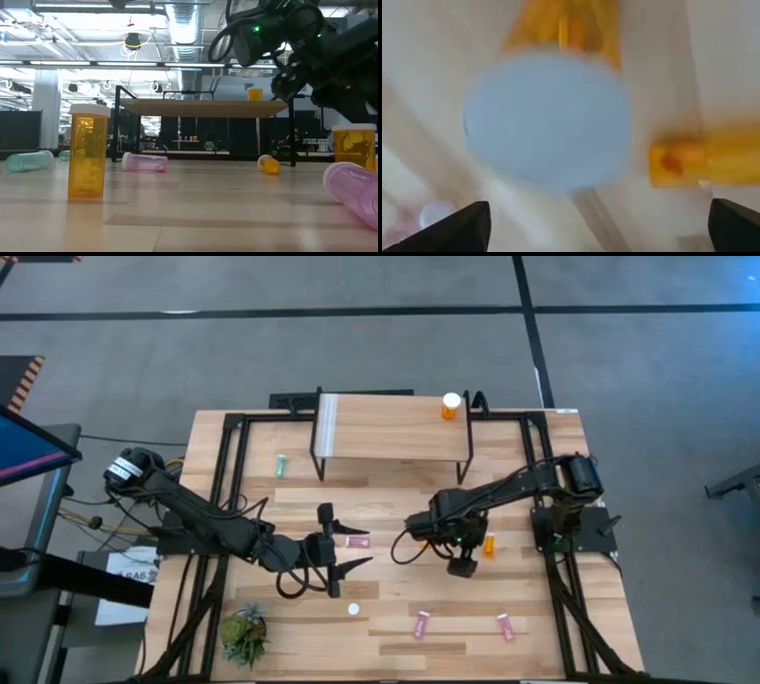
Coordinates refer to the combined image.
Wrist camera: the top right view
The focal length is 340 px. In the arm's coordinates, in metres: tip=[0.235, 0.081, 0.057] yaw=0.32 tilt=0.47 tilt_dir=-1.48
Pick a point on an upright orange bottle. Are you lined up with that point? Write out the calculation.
Upright orange bottle: at (551, 104)
Going straight down, the gripper lands at: (609, 92)
Error right in the image ~ -0.015 m
Error up in the image ~ 0.045 m (measured parallel to the ground, though from here the point appears below the landing spot)
Image right, in the arm's axes = (cos(yaw), sin(yaw)) = (cos(0.32), sin(0.32)) = (0.949, 0.315)
Image up, in the arm's axes = (-sin(yaw), cos(yaw)) = (-0.315, 0.949)
Move = error right * image right + error up * image up = -0.015 * (0.949, 0.315) + 0.045 * (-0.315, 0.949) = (-0.028, 0.038) m
Goal = tip + move = (0.235, 0.081) + (-0.028, 0.038) = (0.207, 0.119) m
Length of the move = sqrt((-0.028)**2 + 0.038**2) = 0.047 m
Lined up (within 0.02 m)? 0.047 >= 0.02, so no
